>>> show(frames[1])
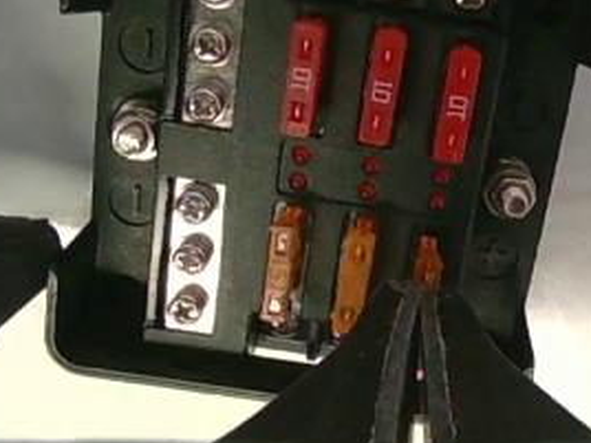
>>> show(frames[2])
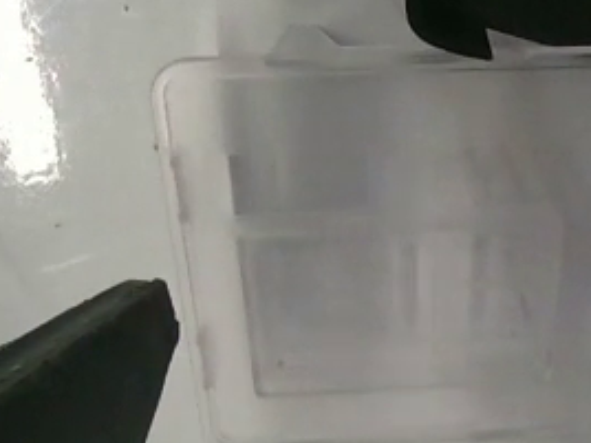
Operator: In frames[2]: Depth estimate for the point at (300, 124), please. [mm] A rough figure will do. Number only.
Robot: 174
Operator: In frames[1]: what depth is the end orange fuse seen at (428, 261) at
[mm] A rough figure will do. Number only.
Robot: 155
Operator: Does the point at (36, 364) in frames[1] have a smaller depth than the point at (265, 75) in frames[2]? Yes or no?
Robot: no
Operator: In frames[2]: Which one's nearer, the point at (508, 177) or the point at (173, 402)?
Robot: point at (508, 177)
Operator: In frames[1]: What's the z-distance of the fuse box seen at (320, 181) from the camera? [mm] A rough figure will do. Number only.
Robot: 155
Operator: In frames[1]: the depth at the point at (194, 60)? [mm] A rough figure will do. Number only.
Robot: 150
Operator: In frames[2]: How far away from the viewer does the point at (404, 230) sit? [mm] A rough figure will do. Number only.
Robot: 185
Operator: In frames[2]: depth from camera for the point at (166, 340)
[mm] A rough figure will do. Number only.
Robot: 156
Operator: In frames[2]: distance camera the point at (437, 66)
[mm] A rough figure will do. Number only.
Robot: 167
